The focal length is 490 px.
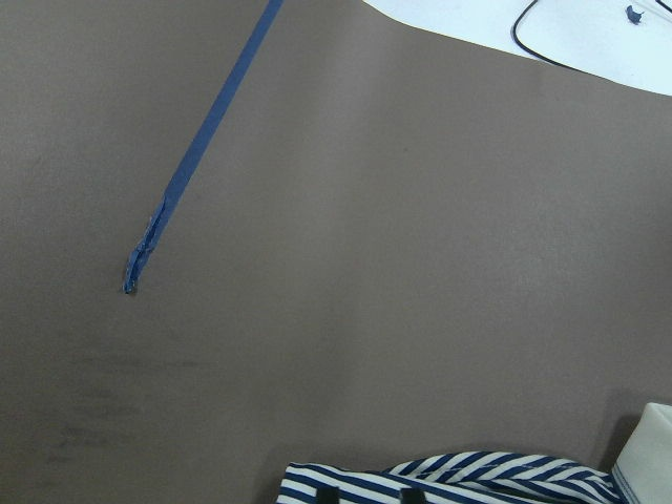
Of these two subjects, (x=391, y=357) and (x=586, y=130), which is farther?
(x=586, y=130)

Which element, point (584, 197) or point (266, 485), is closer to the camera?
point (266, 485)

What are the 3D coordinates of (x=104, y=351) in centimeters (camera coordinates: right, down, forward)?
(-11.2, 4.6, 23.5)

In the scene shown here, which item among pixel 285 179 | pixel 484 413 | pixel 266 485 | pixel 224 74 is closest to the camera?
pixel 266 485

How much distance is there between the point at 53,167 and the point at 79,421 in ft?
0.481

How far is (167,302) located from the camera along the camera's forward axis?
249mm

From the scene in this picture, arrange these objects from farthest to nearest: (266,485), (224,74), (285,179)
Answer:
1. (224,74)
2. (285,179)
3. (266,485)

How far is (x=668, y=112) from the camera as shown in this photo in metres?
0.350

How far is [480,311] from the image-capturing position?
0.264 meters

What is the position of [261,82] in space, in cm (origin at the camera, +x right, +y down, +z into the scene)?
(-5.0, -11.5, 32.5)

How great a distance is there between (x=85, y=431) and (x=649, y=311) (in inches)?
11.71

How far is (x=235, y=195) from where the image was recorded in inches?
11.13

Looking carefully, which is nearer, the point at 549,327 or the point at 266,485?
the point at 266,485

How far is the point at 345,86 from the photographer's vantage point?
33.1cm

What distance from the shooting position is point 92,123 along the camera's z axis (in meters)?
0.297

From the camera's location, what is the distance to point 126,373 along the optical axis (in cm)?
23.1

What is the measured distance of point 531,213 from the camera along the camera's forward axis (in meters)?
0.298

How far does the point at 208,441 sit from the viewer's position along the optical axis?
0.725 feet

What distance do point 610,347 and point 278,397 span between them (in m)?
0.178

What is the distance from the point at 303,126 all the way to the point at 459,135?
102 millimetres

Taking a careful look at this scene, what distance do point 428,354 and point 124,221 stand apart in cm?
17.9

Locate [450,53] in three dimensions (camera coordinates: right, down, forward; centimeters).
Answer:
(8.4, -14.7, 35.6)

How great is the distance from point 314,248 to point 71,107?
0.177m
